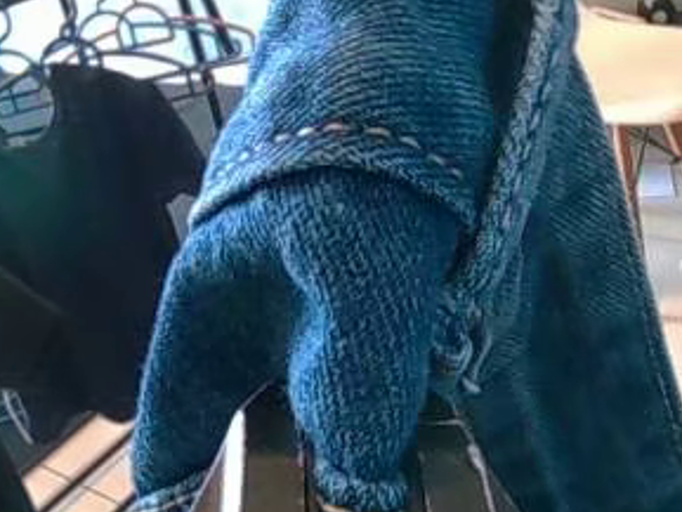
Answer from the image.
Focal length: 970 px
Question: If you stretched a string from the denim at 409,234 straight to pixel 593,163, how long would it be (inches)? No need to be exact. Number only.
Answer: 2

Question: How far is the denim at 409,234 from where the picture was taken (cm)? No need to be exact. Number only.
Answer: 9

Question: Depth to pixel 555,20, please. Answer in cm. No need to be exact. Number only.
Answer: 11

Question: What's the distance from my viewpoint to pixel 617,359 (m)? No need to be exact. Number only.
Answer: 0.14

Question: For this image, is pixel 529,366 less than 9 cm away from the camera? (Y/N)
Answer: N

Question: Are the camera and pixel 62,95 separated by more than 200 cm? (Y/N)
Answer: N

